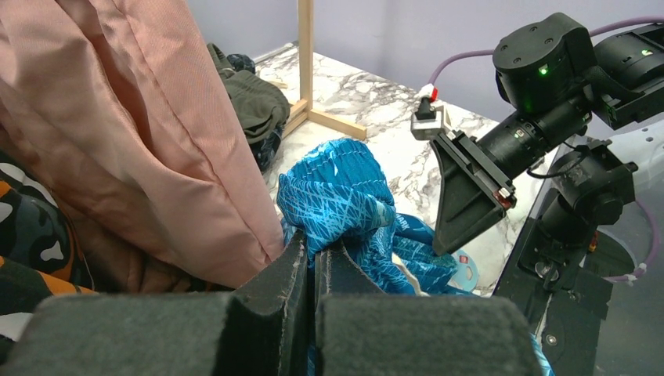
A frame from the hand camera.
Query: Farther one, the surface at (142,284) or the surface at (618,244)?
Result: the surface at (618,244)
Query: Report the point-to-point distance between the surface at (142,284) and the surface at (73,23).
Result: 26.2 cm
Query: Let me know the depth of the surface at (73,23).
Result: 15.9 cm
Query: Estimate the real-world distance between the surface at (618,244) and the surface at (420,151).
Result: 33.9 cm
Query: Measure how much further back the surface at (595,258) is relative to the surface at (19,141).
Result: 27.0 cm
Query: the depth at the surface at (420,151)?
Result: 64.5 cm
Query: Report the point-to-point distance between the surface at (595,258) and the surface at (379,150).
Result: 37.7 cm
